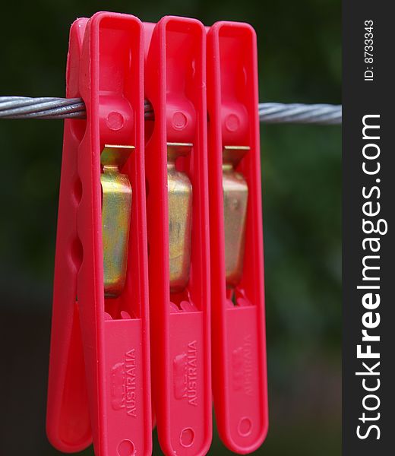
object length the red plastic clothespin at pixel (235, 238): 74 millimeters
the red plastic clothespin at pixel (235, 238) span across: 9 millimeters
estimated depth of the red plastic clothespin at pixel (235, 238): 206 millimeters
